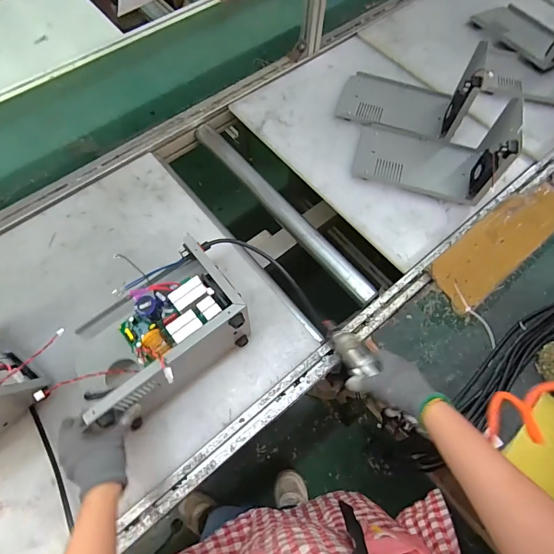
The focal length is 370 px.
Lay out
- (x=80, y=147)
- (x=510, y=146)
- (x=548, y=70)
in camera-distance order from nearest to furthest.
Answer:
(x=510, y=146) < (x=80, y=147) < (x=548, y=70)

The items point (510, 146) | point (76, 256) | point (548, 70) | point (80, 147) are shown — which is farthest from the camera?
point (548, 70)

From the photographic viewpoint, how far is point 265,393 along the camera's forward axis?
25.88 inches

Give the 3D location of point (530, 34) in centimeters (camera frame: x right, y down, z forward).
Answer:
(66.2, -63.4, 97.8)

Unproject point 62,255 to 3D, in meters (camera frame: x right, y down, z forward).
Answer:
(-0.431, -0.042, 0.752)

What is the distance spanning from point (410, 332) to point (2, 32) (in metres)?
1.269

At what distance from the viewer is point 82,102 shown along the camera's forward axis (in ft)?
3.005

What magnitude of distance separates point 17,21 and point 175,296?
39.06 inches

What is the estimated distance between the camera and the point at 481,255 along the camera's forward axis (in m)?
0.778

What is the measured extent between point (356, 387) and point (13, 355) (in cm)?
57.0

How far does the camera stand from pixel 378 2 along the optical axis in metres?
1.091

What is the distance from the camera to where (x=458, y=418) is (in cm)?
45.6

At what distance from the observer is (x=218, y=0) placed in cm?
108.7

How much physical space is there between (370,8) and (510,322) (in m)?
0.959

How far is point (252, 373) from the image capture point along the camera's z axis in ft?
2.181

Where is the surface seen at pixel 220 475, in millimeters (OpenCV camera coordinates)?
(-182, 642, 1215)

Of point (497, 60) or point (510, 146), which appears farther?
point (497, 60)

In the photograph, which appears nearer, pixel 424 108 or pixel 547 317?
pixel 547 317

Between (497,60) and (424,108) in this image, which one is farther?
(497,60)

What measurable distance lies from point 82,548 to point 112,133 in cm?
81.8

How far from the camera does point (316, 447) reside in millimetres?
1307

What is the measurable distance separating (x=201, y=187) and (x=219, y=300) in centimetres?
121.6

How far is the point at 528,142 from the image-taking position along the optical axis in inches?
35.36
